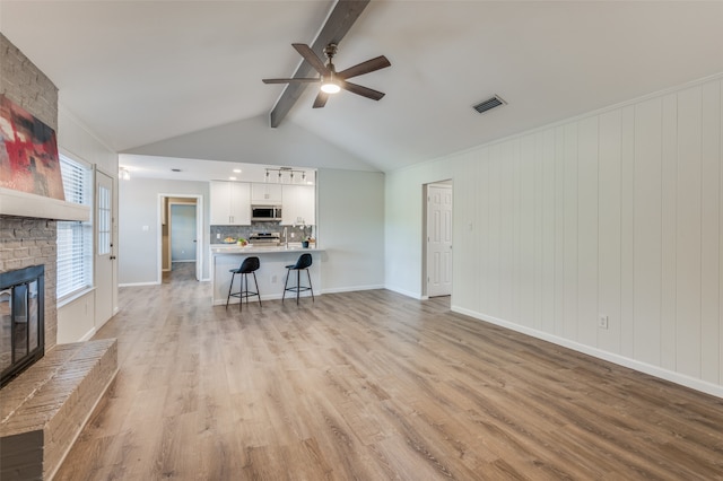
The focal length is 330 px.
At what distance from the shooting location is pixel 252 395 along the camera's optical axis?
8.62 feet

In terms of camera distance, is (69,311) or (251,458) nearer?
(251,458)

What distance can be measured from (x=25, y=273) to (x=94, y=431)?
114cm

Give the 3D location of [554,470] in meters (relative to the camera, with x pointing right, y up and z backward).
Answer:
(1.04, -1.25, -1.81)

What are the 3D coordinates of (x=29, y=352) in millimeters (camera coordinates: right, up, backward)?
(-2253, -764, -2271)

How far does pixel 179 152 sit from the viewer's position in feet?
17.8

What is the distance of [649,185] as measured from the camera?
303cm

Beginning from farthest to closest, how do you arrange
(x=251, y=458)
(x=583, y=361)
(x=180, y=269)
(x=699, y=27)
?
(x=180, y=269) > (x=583, y=361) > (x=699, y=27) > (x=251, y=458)

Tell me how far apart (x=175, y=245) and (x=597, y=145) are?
10.8 meters

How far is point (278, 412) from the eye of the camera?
239 centimetres

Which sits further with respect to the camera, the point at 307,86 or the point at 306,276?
the point at 306,276

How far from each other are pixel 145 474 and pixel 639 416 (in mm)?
3149

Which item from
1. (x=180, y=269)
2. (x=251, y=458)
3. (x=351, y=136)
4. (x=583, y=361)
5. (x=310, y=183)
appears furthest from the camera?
(x=180, y=269)

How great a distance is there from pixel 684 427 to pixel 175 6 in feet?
14.4

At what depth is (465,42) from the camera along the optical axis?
10.0 ft

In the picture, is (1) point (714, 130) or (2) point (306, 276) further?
(2) point (306, 276)

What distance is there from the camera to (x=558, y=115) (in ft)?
12.0

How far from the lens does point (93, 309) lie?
4.03 m

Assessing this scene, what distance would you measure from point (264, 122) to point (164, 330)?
3.73 metres

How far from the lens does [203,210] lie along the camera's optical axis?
8.33 m

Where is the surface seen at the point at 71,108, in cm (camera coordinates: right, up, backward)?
(-281, 128, -324)

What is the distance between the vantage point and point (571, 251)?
3.66 m

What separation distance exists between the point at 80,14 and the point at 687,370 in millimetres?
5142
